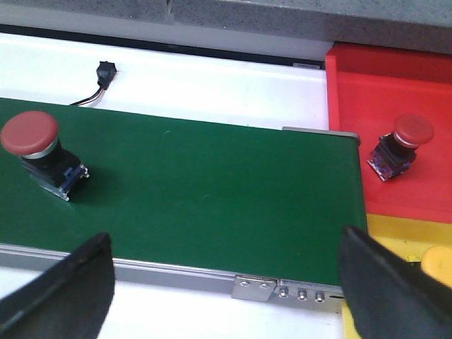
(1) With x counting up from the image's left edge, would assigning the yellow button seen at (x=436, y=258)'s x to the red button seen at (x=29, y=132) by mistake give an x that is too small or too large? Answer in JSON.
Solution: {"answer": "too large"}
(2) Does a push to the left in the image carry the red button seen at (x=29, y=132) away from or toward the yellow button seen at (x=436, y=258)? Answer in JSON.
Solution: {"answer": "away from"}
